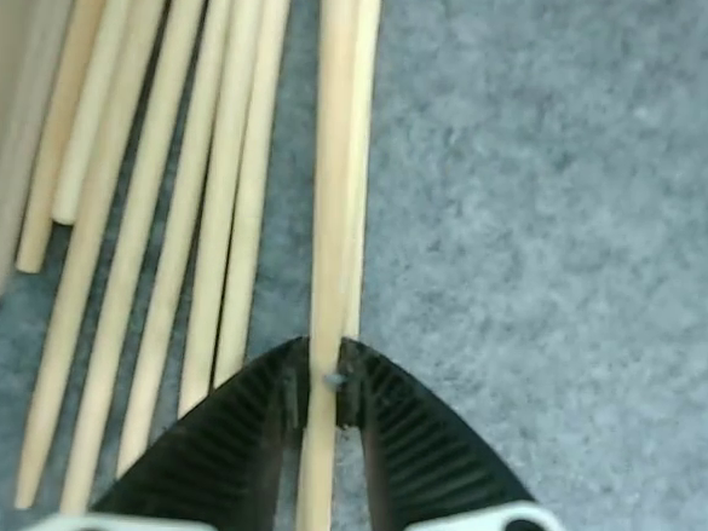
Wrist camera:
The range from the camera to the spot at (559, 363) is 133 mm.
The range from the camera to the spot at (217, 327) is 132 mm.
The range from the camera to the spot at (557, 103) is 124 mm.
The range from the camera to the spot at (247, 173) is 125 mm.
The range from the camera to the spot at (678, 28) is 121 mm.
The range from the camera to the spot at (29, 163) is 124 mm.
